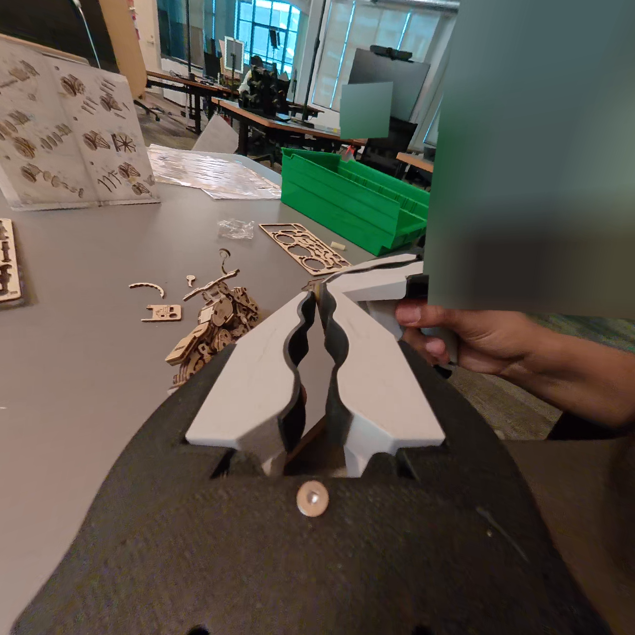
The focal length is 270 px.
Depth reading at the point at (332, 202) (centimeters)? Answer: 51.3 centimeters
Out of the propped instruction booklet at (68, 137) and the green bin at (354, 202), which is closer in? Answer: the propped instruction booklet
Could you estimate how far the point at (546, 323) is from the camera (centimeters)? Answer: 232.0 centimeters
